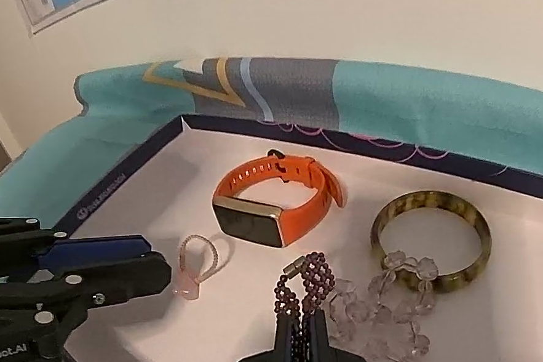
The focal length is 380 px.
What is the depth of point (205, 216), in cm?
23.3
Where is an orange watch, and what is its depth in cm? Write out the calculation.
Location: (245, 219)
Edge pixels: (224, 232), (323, 165)
Size in pixels = √((323 − 224)² + (232 − 165)²) = 120 px
Real size ≈ 6.8 cm
Depth = focal length × real size ÷ size in pixels = 380 × 6.8 ÷ 120 = 21.5 cm
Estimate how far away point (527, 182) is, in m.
0.17
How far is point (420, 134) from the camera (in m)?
0.25
